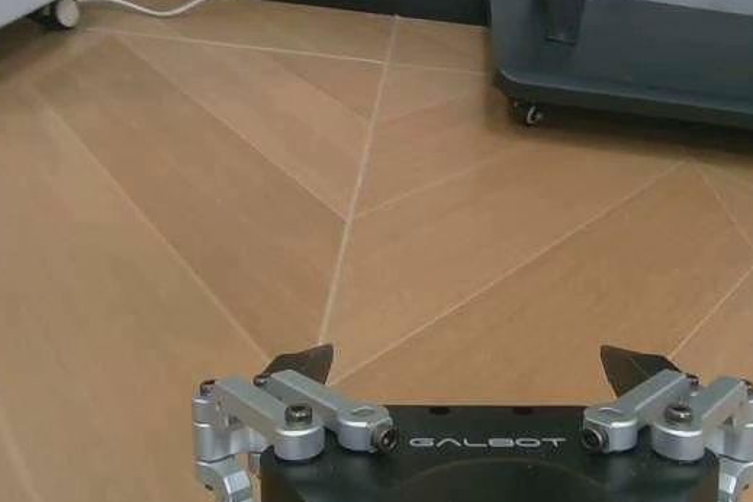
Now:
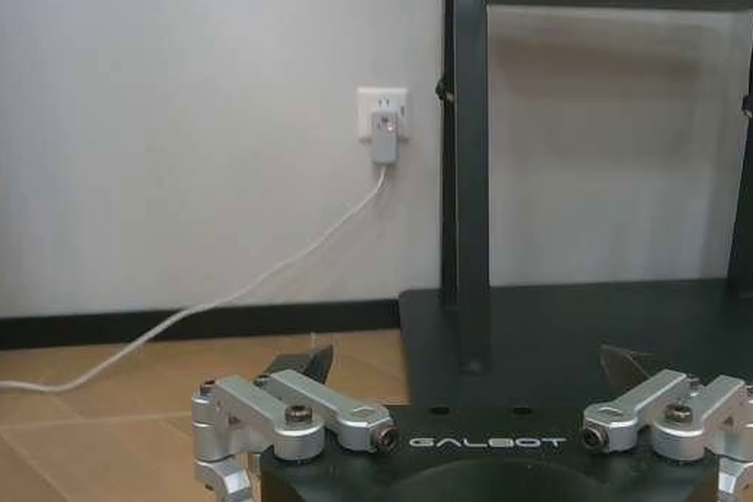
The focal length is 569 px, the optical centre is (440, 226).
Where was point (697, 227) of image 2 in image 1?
out of view
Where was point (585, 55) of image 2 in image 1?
out of view
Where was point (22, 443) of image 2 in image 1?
[133, 44]
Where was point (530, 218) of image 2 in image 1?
out of view
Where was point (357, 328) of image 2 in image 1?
[442, 17]
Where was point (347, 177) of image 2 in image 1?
out of view
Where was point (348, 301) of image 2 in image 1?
out of view
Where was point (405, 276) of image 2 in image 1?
out of view
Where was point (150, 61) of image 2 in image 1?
out of view
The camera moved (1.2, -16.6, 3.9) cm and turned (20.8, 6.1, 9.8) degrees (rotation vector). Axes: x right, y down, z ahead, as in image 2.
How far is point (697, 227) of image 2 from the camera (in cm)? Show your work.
In image 1: out of view, so can't triangulate
Depth ≈ 110.3 cm
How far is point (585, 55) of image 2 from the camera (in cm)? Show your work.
In image 1: out of view, so can't triangulate
Depth ≈ 98.2 cm
